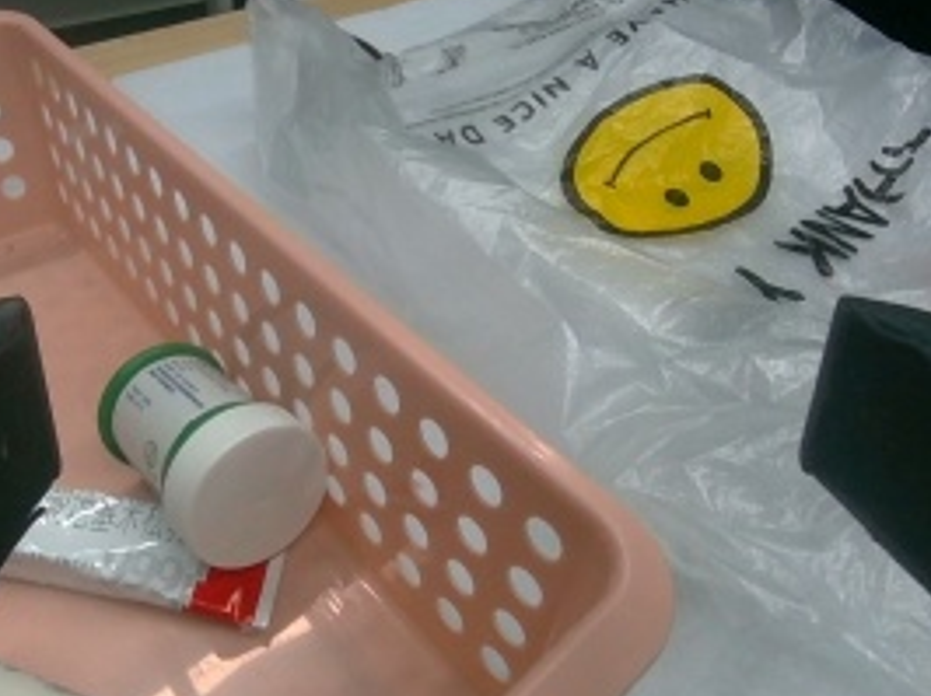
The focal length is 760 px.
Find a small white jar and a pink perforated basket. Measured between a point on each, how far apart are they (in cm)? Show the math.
Small white jar: pixel (225, 452), depth ≈ 17.3 cm
Pink perforated basket: pixel (470, 613), depth ≈ 16.8 cm
Gap across the image ≈ 6.5 cm
Depth gap = 17.3 - 16.8 = 0.5 cm
Straight-line distance = √(gap across the image² + depth gap²) = √(6.5² + 0.5²) = 6.5 cm
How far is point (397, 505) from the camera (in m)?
0.176
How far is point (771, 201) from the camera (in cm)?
35.8
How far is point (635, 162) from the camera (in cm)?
35.8
